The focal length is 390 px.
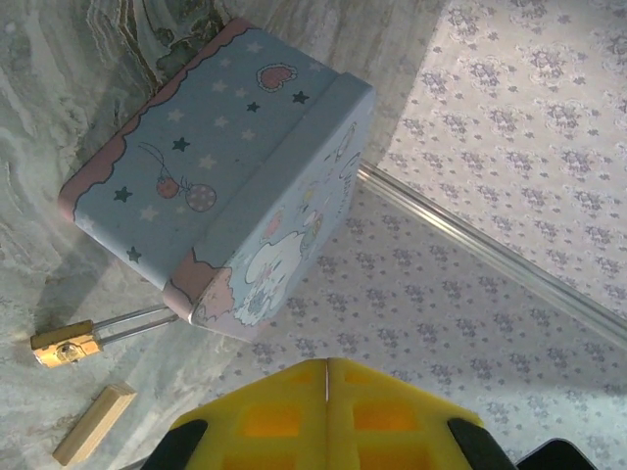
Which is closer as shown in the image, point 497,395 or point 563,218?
point 563,218

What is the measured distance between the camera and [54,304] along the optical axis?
18.7 cm

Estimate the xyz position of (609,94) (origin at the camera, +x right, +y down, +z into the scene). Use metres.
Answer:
(0.386, -0.187, 0.503)

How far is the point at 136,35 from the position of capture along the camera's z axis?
140mm

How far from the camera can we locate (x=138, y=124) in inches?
6.27

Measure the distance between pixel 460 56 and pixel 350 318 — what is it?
527 mm

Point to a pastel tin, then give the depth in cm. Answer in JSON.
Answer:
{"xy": [225, 186], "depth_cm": 15.0}

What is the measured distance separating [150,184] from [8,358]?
0.118 metres

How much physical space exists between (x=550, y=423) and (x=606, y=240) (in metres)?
0.382

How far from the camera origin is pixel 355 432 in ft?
0.196

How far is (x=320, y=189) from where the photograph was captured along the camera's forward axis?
0.194 meters

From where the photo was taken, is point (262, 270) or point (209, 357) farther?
point (209, 357)

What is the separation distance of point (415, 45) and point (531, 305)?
63.6 centimetres

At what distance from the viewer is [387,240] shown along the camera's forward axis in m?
0.890

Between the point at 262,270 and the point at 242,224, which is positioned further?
the point at 262,270

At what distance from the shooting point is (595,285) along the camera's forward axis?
793mm

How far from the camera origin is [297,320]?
31.52 inches

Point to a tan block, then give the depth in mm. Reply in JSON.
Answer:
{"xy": [93, 424], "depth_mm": 286}

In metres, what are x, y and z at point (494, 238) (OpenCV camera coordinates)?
(0.401, 0.006, 0.872)
